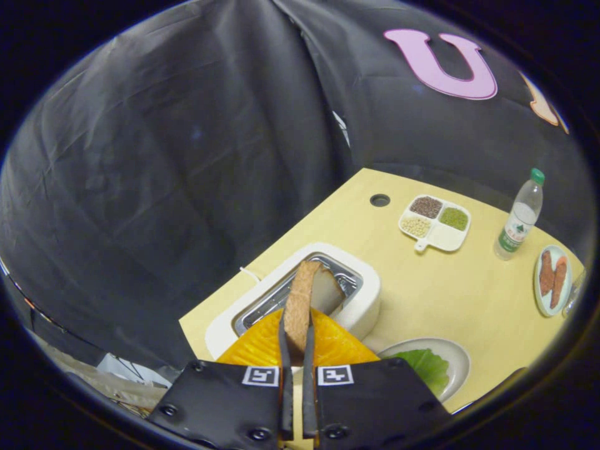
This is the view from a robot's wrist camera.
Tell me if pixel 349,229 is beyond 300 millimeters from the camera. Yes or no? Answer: Yes.
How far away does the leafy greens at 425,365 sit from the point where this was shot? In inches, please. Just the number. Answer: 7.1
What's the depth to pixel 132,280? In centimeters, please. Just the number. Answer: 51.4
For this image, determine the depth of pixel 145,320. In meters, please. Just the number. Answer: 0.571
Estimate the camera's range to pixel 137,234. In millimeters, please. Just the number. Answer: 494
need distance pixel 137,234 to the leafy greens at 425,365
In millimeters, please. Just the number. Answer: 785
